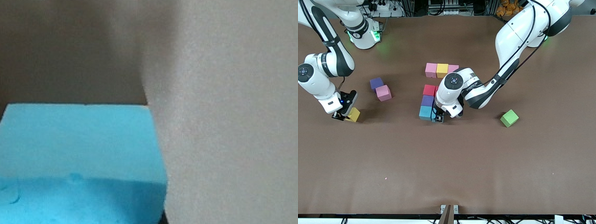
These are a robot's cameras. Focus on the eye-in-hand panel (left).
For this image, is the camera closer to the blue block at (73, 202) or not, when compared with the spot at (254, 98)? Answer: yes
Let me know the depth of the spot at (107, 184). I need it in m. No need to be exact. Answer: 0.13
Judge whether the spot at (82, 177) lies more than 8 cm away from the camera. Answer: yes
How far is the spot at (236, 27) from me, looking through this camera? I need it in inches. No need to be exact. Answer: 7
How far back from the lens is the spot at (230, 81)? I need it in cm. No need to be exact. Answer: 18
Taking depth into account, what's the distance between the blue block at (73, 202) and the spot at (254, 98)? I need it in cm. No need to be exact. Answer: 10
